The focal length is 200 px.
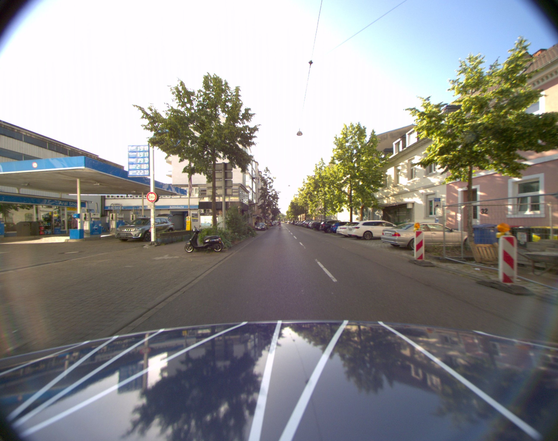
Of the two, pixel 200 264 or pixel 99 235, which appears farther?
pixel 99 235

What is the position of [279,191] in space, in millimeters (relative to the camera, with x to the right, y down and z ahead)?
(-124, -6863, 43981)

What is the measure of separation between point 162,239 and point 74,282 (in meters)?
6.83

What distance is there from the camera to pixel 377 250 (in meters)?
10.7

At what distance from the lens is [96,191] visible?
1695 centimetres

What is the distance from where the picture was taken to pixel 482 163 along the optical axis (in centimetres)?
693

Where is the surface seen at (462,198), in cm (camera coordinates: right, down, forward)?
(1252, -165, 1347)

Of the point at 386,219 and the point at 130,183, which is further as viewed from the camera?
the point at 386,219

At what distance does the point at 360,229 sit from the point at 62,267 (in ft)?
52.0

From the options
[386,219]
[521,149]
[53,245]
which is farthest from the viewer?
[386,219]

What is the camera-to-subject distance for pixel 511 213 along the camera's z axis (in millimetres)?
10583

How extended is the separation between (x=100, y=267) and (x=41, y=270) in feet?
4.71

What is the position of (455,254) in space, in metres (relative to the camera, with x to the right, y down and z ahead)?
(6.93, 1.25, 7.75)

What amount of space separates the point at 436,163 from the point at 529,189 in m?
6.57

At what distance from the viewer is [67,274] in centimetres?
619

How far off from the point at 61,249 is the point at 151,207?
22.1m

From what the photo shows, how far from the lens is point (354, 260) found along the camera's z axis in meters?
8.11

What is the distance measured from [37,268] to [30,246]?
7.92 m

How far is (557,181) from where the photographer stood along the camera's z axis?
8753 millimetres

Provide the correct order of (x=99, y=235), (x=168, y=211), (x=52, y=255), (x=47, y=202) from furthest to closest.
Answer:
(x=168, y=211)
(x=47, y=202)
(x=99, y=235)
(x=52, y=255)

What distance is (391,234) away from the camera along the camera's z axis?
10001 mm

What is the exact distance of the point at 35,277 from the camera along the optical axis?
571 centimetres
